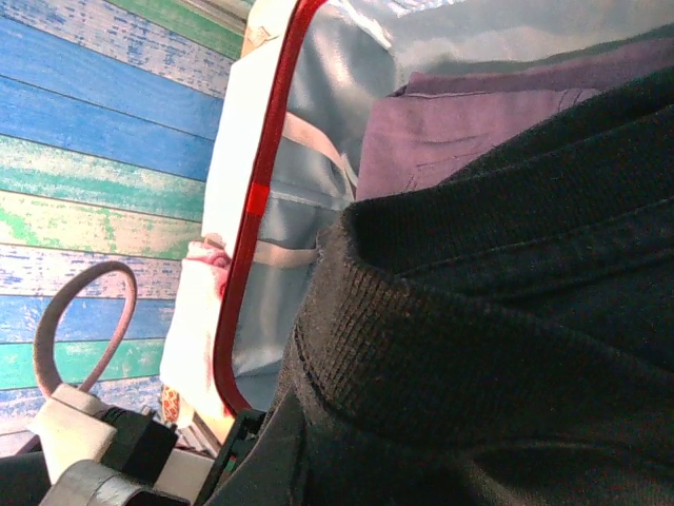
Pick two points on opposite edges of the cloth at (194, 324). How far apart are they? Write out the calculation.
True size: about 31.6 cm
Endpoints: (191, 421), (197, 243)
Size in pixels = sqrt((197 - 191)^2 + (421 - 243)^2) = 178 px
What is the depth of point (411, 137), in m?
0.352
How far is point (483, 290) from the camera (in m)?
0.078
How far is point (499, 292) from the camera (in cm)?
7.7
